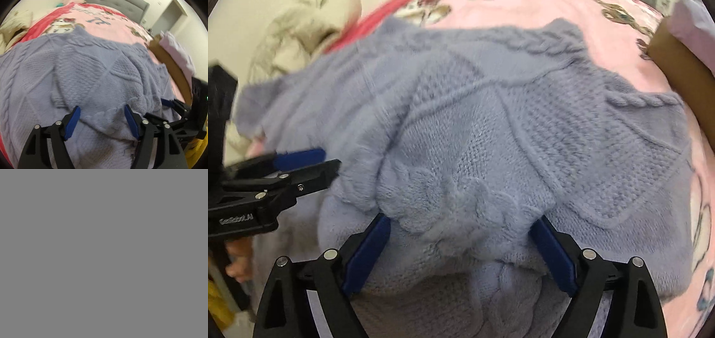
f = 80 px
Operator: the depth at the brown cushion seen at (168, 62)? I need it in inches.
Robot: 13 in.
Operator: how far the pink patterned blanket seen at (110, 26) from the brown cushion seen at (168, 62)
I need it in inches.
Robot: 16 in.
Operator: Say which is nearer to the lens: the spot at pixel (127, 31) or the pink patterned blanket seen at (110, 26).
Robot: The pink patterned blanket seen at (110, 26).
Operator: Does the camera see the spot at pixel (140, 59) from a shorter distance than the spot at pixel (108, 144)? Return a boolean.
Robot: False
Operator: What distance is the spot at pixel (85, 72) from the camera at? I need it in inches.
Robot: 5 in.
